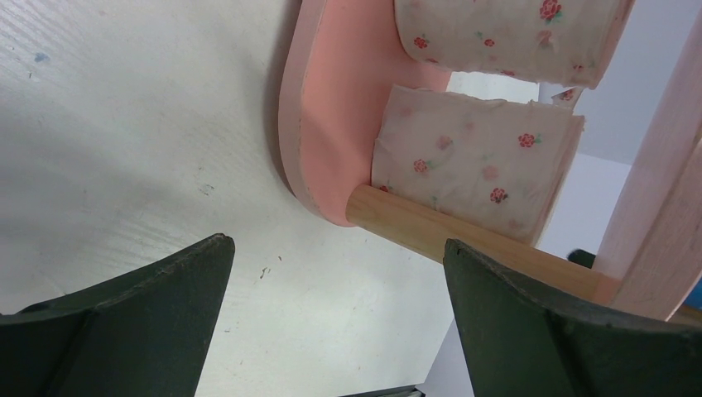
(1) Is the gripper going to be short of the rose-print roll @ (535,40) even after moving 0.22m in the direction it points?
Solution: no
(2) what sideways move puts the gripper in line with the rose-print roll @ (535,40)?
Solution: 0.10m right
